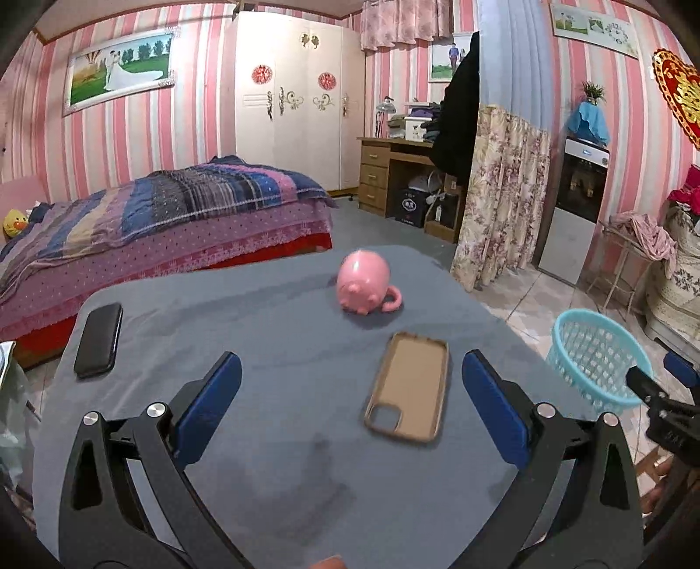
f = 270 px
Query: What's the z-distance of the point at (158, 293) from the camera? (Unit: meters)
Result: The camera is 0.396 m from the point at (158, 293).
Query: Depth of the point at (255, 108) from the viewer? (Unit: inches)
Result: Close to 81.5 in.
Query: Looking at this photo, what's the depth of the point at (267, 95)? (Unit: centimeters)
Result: I'd estimate 207.2 cm.
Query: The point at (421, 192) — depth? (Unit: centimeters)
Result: Approximately 217.8 cm.
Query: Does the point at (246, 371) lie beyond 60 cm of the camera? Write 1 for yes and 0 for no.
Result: 0
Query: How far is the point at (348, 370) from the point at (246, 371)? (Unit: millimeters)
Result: roughly 121 mm
